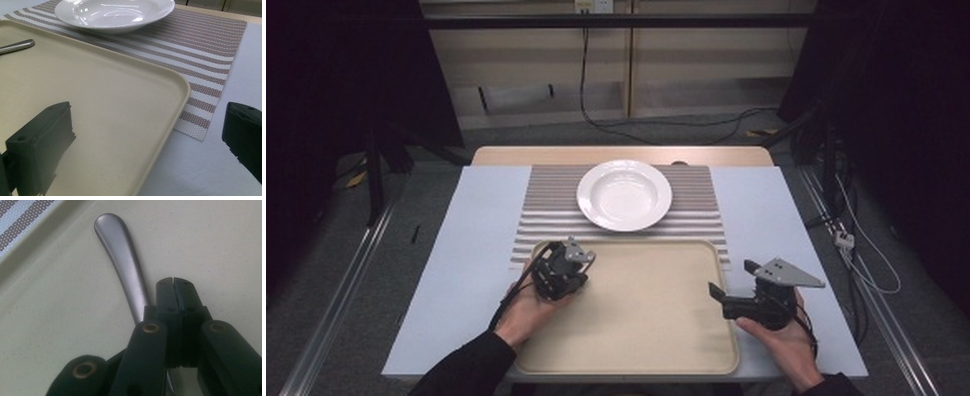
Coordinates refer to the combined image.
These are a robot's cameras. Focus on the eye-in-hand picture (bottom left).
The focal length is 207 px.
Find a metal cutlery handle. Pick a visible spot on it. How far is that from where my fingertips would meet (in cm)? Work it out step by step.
Where the fingertips would meet: pixel (170, 296), depth: about 11.4 cm
Metal cutlery handle: pixel (120, 248), depth: about 12.6 cm
Forward = object depth - fingertip depth = 12.6 - 11.4 = 1.2 cm
Right of the fingertips: about -3.0 cm
Down from the fingertips: about -2.8 cm
Straight-line distance = sqrt(forward^2 + right^2 + down^2) = sqrt(1.2^2 + (-3.0)^2 + (-2.8)^2) = 4.3 cm
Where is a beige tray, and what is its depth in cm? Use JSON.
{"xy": [259, 240], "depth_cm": 12.4}
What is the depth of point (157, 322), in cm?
7.4
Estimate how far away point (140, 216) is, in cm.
13.3
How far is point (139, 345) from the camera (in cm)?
6.2
